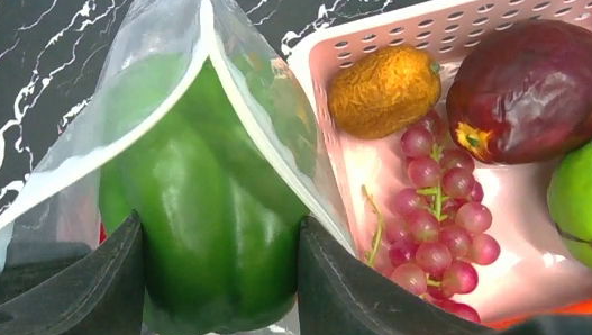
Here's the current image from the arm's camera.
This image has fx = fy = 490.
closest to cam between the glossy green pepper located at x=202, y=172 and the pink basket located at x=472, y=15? The glossy green pepper.
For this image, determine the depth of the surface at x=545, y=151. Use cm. Approximately 25.9 centimetres.
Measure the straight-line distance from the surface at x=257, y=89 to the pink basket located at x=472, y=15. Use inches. Approximately 6.8 inches.
